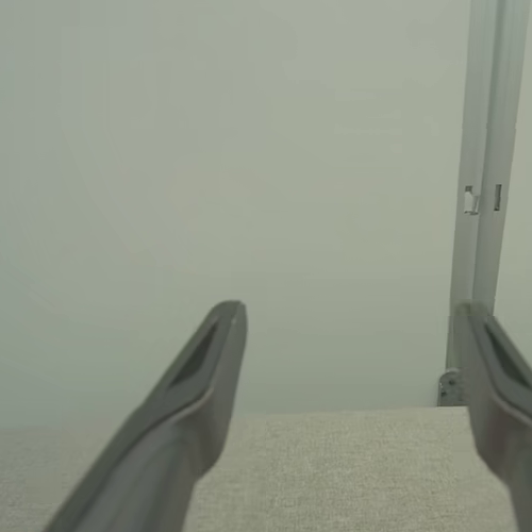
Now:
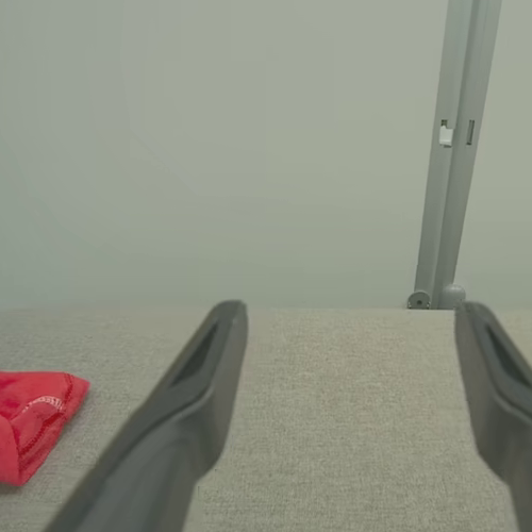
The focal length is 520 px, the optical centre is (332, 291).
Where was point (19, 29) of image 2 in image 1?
[12, 116]
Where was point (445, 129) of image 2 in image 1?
[470, 195]
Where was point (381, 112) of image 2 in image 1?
[399, 183]
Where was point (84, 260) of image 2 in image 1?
[83, 354]
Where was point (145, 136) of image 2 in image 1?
[147, 221]
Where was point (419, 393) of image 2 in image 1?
out of view
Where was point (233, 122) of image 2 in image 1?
[241, 202]
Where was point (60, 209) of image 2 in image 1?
[56, 301]
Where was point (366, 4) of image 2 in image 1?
[378, 73]
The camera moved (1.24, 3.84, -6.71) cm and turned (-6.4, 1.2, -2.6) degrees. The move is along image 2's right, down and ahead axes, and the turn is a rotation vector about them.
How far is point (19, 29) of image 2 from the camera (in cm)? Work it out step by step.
In image 1: (12, 116)
Lens distortion: too large to triangulate
Estimated depth: about 63.2 cm
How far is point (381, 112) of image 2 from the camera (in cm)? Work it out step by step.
In image 1: (399, 183)
Lens distortion: small
With the camera's turn undone = (399, 183) rotated by (6.4, -1.2, 2.6) degrees = (396, 124)
Parallax in x = 396 - 381 = 15 px
Pixels from centre = 396 - 332 = 64 px
Depth = (focal length * move right - pixels from centre * move ahead) / parallax = (520 * 1.24 - 64 * (-6.71)) / 15 = (644.8 - (-429.44)) / 15 = 1074.24 / 15 = 71.6 cm
